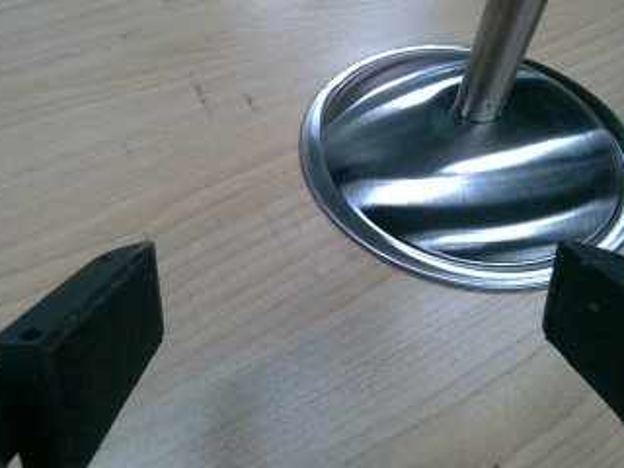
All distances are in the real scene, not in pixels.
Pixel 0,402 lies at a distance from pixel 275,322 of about 9.7 cm.
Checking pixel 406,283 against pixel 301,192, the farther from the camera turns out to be pixel 301,192.
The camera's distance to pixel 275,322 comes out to 15.0 cm.
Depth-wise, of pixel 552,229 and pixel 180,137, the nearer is pixel 552,229.
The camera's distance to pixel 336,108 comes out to 20.2 cm.
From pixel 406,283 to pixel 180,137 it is 12.5 cm.
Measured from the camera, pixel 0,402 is 5.8 cm away.
